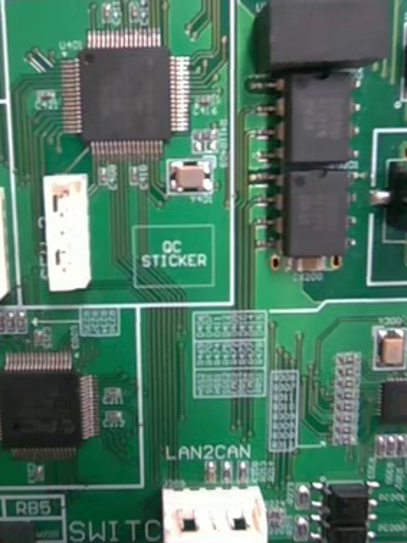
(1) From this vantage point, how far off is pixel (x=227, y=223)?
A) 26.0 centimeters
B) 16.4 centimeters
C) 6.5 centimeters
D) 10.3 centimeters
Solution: C)
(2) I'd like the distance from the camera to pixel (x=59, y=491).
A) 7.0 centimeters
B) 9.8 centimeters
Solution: A)
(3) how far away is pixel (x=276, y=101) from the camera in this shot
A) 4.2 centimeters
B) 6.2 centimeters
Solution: B)
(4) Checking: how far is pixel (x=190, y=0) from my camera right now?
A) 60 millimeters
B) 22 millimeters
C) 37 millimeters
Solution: A)
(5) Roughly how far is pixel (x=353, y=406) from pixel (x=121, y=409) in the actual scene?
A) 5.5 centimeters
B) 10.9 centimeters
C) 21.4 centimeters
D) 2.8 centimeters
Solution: D)
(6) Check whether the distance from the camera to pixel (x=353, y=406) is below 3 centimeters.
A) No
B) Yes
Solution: A)
